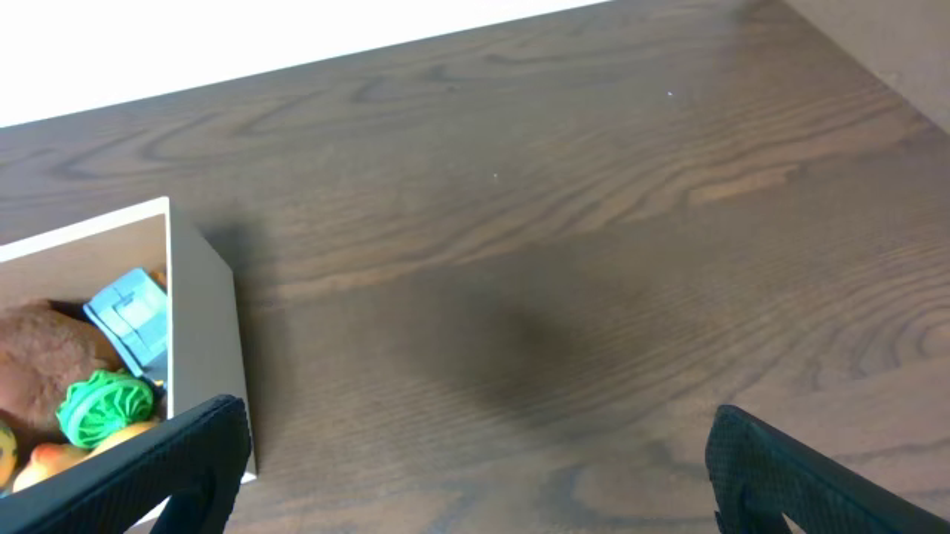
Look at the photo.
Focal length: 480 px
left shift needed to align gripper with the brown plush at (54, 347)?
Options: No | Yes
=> Yes
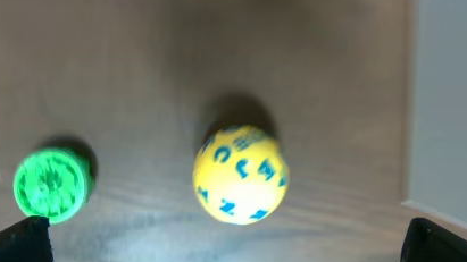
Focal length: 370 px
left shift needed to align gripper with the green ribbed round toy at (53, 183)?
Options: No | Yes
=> Yes
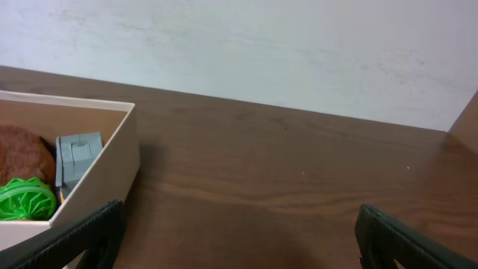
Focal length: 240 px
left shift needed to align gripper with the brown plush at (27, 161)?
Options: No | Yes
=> Yes
